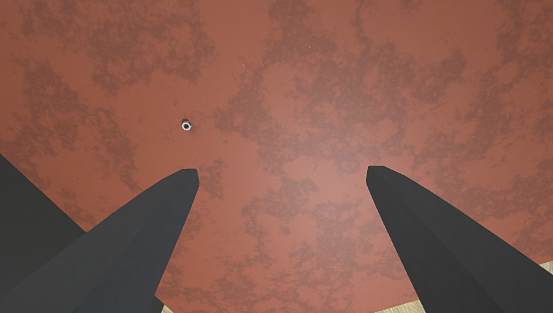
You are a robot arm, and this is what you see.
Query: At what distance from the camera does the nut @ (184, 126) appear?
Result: 30.2 cm
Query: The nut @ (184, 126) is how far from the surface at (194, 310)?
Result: 35.7 cm
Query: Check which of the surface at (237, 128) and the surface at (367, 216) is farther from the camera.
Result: the surface at (367, 216)
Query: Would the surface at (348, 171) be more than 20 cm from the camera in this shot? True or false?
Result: true
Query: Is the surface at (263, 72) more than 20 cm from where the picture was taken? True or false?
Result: true
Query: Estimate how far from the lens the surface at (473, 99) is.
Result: 28.5 cm
